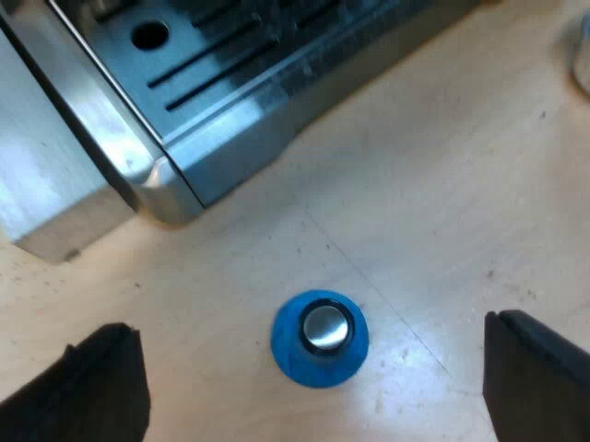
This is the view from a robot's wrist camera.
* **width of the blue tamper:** 5.0 cm
